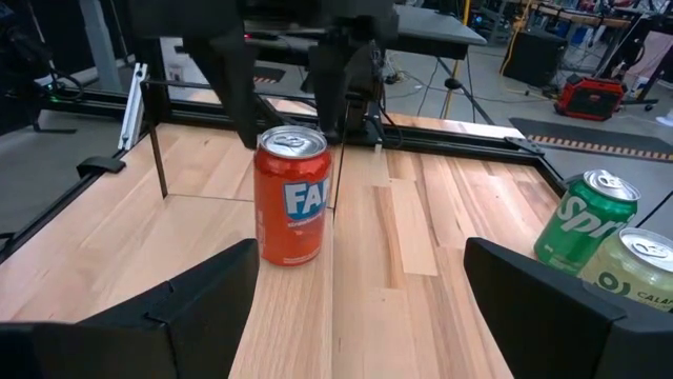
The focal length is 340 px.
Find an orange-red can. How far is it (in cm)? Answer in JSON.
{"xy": [292, 158], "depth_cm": 26.5}
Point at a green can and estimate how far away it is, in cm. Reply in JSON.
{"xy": [596, 210], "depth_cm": 36.1}
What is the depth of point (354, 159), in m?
0.606
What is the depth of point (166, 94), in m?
0.631
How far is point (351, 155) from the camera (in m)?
0.616
